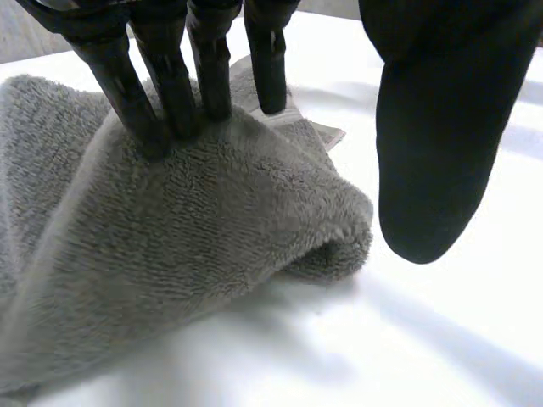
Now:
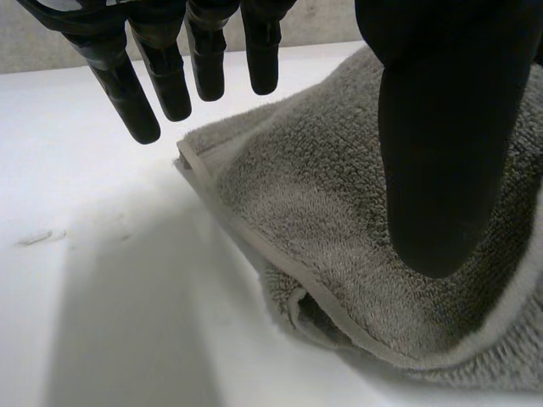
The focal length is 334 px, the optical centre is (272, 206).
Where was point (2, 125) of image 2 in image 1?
out of view
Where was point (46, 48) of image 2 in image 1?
out of view
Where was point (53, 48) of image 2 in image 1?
out of view
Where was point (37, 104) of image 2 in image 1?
out of view
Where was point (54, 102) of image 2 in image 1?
out of view
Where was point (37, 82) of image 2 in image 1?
out of view
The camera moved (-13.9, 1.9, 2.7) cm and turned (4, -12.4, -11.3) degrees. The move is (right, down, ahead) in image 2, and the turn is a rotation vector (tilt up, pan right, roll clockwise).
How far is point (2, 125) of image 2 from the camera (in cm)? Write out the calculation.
In image 1: out of view, so can't triangulate
Estimated depth ≈ 39.0 cm
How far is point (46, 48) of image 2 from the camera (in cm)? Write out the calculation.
In image 1: out of view, so can't triangulate
Estimated depth ≈ 60.5 cm
